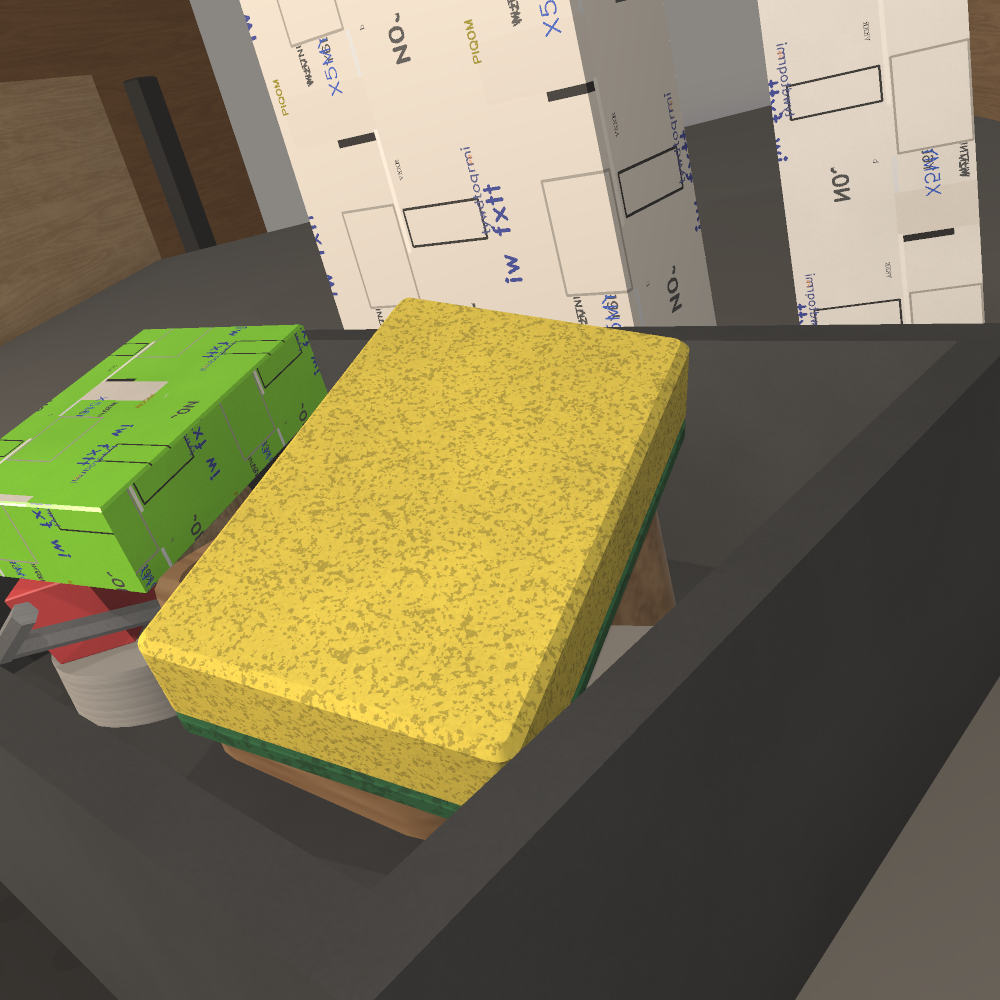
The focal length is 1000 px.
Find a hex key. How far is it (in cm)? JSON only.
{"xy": [66, 631], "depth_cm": 27.9}
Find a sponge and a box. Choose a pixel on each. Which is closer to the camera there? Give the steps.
Sponge: pixel (430, 553), depth ≈ 18.3 cm
Box: pixel (149, 452), depth ≈ 27.1 cm
Compare the depths: 18.3 < 27.1
Closer to the camera: sponge
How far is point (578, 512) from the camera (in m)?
0.187
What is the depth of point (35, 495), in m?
0.265
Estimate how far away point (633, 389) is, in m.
0.210
